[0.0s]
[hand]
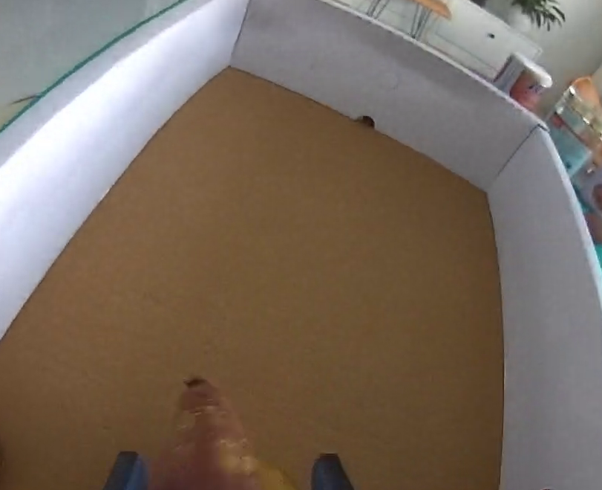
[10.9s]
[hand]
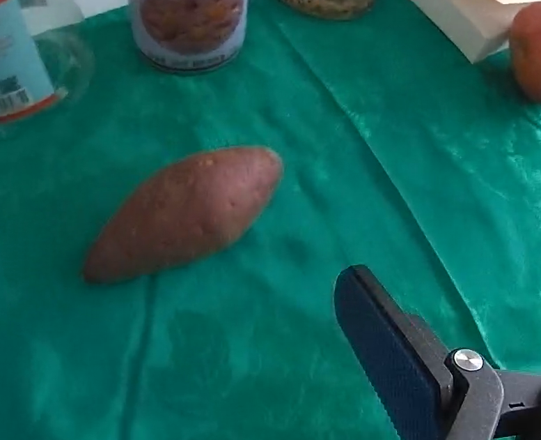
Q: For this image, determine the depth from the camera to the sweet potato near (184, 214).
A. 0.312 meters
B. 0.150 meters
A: B
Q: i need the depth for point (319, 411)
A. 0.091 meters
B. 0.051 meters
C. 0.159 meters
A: C
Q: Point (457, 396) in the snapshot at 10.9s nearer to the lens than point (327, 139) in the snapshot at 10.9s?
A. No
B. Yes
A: B
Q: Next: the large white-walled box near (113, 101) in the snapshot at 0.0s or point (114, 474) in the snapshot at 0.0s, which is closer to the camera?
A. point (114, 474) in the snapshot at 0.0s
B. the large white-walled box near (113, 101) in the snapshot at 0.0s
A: A
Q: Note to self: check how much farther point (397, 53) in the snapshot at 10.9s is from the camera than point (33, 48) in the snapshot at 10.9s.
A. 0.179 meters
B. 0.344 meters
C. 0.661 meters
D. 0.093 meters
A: D
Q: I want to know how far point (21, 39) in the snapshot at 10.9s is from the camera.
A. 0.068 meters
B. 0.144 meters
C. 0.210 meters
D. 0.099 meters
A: B
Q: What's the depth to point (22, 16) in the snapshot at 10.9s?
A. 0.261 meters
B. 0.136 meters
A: B
